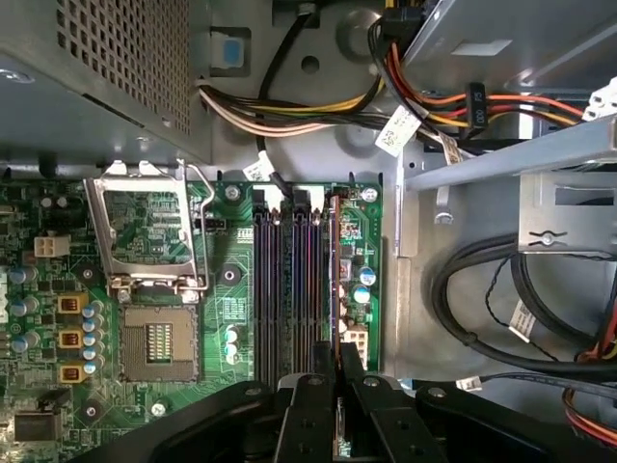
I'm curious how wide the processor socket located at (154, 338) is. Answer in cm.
4.0 cm
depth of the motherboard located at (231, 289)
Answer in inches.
8.0 in
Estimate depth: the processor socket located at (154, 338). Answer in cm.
20.2 cm
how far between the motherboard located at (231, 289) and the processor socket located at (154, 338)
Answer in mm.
48 mm
